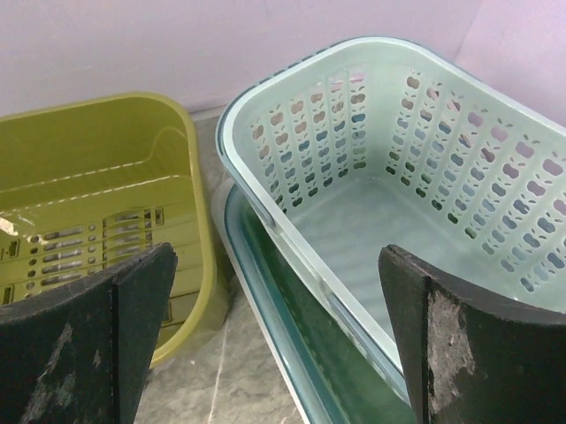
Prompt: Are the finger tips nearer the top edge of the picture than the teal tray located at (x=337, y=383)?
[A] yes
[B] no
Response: A

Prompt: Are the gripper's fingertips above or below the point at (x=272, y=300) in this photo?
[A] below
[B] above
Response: B

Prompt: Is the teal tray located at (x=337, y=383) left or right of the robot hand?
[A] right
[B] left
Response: A

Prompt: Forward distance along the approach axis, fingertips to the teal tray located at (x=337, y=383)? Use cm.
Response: 1.0 centimeters

